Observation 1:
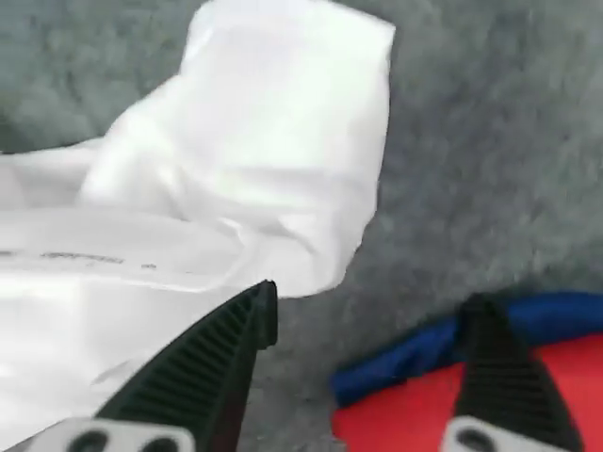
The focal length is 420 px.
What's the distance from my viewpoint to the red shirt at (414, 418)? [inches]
roughly 7.8 inches
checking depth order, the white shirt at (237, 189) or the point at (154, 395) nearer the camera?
the point at (154, 395)
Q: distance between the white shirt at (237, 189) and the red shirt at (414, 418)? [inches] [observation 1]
roughly 5.3 inches
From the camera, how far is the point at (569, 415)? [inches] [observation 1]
roughly 3.1 inches
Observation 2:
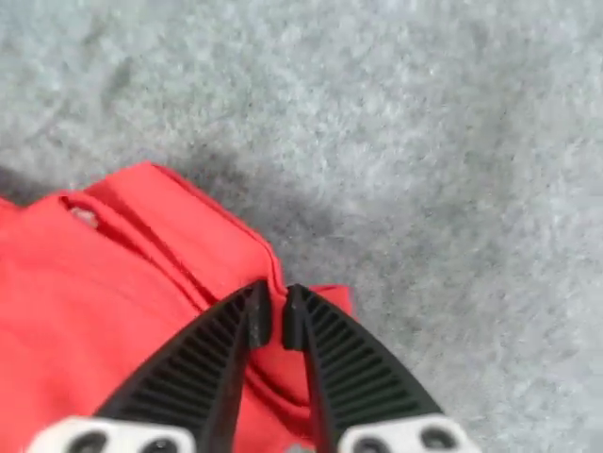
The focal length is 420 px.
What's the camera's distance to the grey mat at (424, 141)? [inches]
roughly 6.8 inches
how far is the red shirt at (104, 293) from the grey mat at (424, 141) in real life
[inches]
roughly 5.2 inches
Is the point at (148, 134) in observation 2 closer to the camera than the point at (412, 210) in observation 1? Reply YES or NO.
YES
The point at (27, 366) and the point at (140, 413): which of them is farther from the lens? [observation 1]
the point at (27, 366)
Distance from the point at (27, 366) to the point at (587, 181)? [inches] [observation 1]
roughly 11.6 inches
